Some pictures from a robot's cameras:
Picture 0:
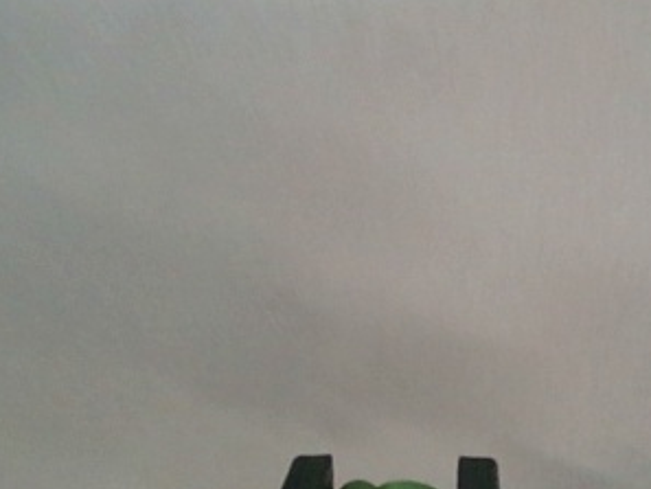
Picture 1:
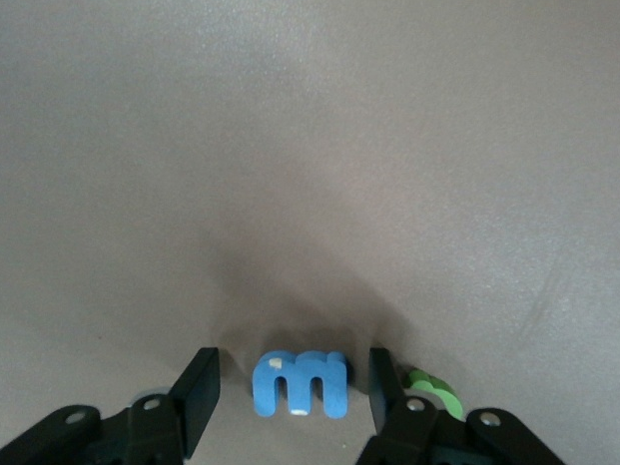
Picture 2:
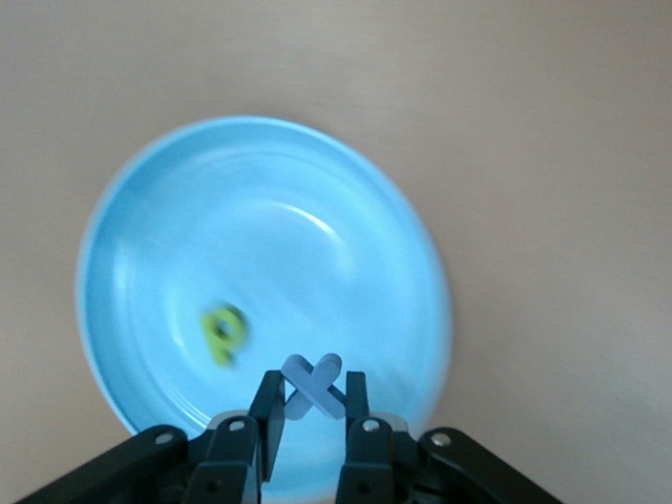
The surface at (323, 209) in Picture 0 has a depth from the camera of nine inches.
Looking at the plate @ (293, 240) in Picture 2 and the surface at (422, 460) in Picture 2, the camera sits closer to the surface at (422, 460) in Picture 2.
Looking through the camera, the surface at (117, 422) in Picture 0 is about ten inches away.
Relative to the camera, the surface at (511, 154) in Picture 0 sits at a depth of eight inches.
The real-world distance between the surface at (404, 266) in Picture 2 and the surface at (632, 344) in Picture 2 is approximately five inches.
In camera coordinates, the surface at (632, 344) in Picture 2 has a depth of eight inches.
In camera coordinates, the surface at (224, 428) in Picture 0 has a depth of nine inches.
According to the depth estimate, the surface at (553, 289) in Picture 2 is eight inches from the camera.
